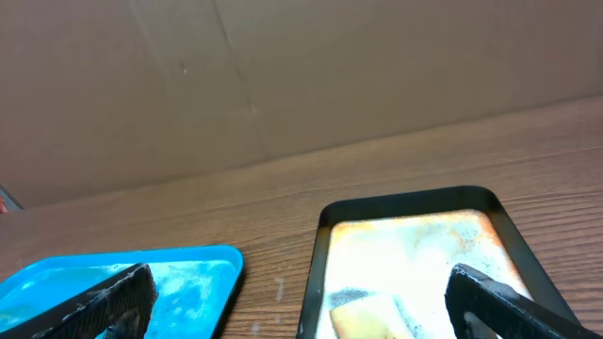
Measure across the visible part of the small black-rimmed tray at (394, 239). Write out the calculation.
Real size ≈ 20.0 cm
Opposite edges: (308, 278), (532, 253)
Size in pixels = √((532 - 308)² + (278 - 253)²) = 225 px
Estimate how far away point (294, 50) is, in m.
0.545
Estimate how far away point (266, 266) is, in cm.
37.2
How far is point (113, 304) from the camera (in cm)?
7.5
